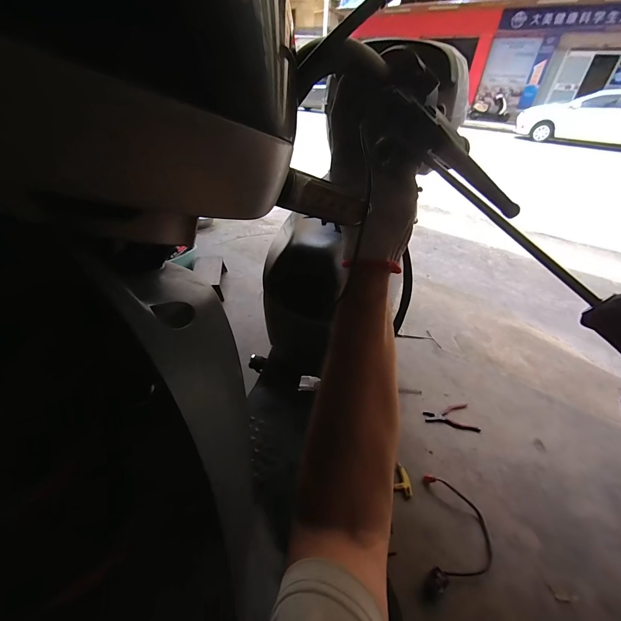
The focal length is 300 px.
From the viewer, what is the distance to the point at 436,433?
3.555 ft

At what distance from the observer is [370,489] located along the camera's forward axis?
0.25m

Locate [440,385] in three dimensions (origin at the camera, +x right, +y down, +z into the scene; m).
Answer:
(0.553, 0.318, 1.271)

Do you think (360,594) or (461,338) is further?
(461,338)

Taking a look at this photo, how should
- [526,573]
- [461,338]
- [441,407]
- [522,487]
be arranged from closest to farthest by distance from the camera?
[526,573] → [522,487] → [441,407] → [461,338]

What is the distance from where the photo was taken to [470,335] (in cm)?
171.3

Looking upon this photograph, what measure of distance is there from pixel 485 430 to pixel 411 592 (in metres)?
0.61

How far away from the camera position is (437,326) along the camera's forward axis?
170.1cm

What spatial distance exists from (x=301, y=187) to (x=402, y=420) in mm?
1125

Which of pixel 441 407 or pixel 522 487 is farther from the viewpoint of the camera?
pixel 441 407

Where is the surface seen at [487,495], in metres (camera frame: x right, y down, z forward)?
(0.549, 0.573, 0.924)

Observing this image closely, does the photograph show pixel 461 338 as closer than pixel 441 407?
No

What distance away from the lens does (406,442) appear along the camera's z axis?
3.473 feet

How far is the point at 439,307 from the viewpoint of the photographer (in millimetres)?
1917

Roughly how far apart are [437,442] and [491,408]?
31.0cm

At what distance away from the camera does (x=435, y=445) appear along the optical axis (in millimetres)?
1047

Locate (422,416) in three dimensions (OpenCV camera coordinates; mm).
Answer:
(430, 408, 1141)

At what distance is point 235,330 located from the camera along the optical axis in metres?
1.56

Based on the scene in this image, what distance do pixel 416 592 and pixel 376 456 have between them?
76.1 cm

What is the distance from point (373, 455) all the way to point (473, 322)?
6.396ft

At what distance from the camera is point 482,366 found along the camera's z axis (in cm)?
149.1

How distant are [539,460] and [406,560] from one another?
24.97 inches

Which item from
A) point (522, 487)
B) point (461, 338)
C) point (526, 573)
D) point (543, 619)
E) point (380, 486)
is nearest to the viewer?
point (380, 486)
